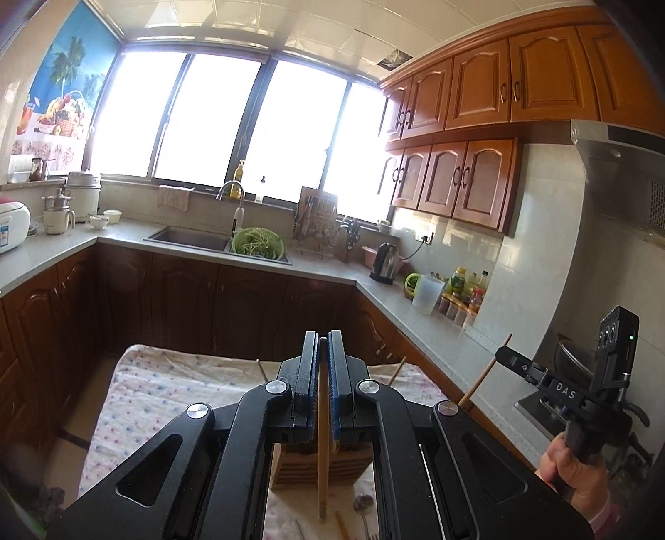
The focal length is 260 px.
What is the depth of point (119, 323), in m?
1.090
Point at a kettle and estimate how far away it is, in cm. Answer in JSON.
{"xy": [385, 268], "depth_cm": 146.4}
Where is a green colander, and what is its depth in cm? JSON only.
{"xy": [257, 248], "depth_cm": 142.4}
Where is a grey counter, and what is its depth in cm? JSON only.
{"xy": [402, 302], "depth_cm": 119.2}
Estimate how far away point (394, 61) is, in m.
1.269
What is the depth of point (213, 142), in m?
1.605
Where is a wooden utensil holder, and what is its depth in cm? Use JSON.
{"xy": [299, 471], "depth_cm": 27.0}
